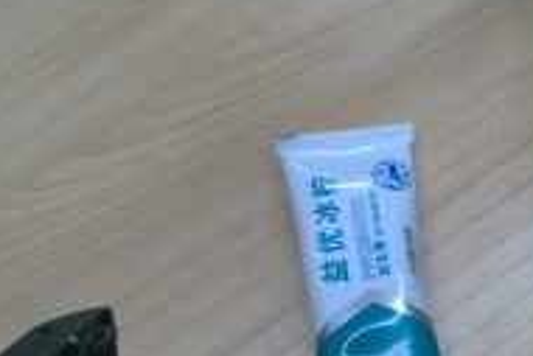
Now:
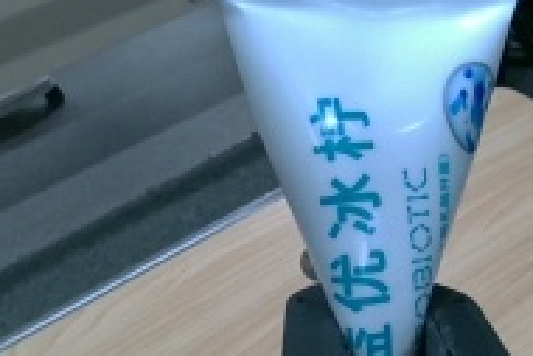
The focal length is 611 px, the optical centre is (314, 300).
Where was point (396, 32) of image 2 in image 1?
moved
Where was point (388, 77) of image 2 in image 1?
moved
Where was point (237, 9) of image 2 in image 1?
moved
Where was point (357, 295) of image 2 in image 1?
moved
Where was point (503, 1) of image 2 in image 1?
moved
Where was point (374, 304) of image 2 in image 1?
moved
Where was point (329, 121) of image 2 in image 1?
moved
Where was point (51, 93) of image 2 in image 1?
out of view
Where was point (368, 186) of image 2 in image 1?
moved
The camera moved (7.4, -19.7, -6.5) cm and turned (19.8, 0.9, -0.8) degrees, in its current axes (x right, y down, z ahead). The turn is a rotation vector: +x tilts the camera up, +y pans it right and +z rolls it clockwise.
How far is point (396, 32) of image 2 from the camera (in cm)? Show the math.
In image 1: it moved, so can't triangulate
Estimated depth: about 7.5 cm
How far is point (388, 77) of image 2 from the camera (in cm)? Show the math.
In image 1: it moved, so can't triangulate
Estimated depth: about 7.7 cm
